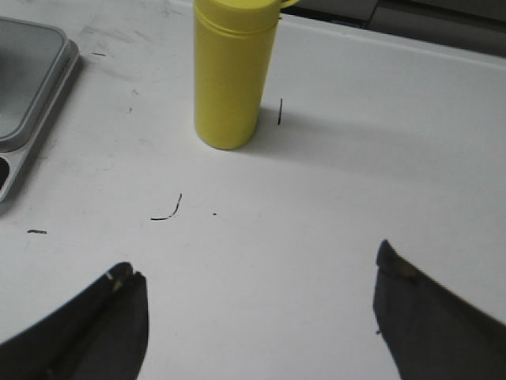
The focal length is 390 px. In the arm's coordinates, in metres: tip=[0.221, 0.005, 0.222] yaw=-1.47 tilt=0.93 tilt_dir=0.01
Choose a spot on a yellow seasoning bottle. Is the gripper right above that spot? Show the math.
Yellow seasoning bottle: pixel (234, 35)
Where the gripper would land: (228, 374)
Offset right in the picture ≈ -0.007 m
Offset up in the picture ≈ 0.195 m
Picture right, in the arm's axes = (cos(yaw), sin(yaw)) = (cos(-1.47), sin(-1.47)) = (0.101, -0.995)
Picture up, in the arm's axes = (-sin(yaw), cos(yaw)) = (0.995, 0.101)
Move = offset right × picture right + offset up × picture up = -0.007 × (0.101, -0.995) + 0.195 × (0.995, 0.101) = (0.193, 0.027) m
New position = tip + move = (0.221, 0.005) + (0.193, 0.027) = (0.414, 0.032) m
Distance to move = √(0.193² + 0.027²) = 0.195 m
Lined up (within 0.02 m)? 0.195 ≥ 0.02, so no
